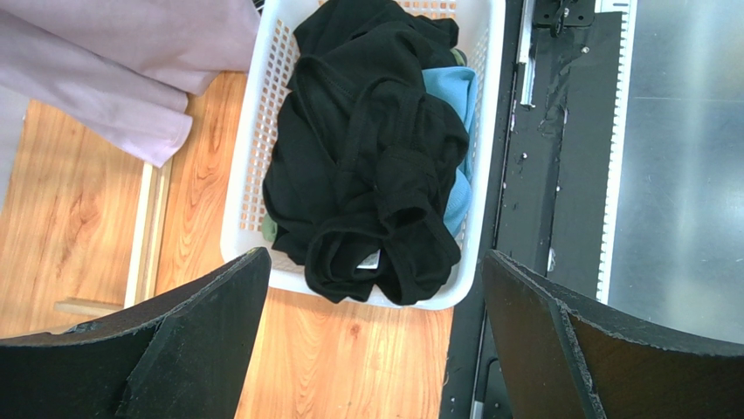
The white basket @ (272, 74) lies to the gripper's left.
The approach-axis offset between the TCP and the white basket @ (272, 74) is 321 mm.
